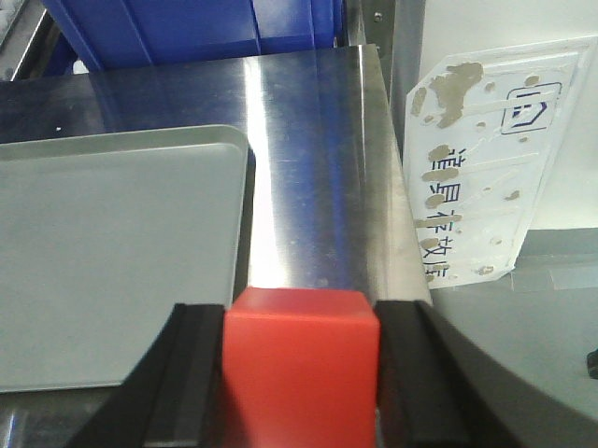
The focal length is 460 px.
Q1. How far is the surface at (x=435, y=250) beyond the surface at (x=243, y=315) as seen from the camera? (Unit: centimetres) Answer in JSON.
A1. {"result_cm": 100.4}

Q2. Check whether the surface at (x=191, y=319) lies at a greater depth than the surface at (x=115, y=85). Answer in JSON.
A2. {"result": false}

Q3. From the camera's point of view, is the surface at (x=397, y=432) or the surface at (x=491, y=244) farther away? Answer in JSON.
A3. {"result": "surface at (x=491, y=244)"}

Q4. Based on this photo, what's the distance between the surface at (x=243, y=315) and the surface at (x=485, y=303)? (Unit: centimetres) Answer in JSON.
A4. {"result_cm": 119.0}

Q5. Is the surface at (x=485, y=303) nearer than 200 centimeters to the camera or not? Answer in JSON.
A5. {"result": true}

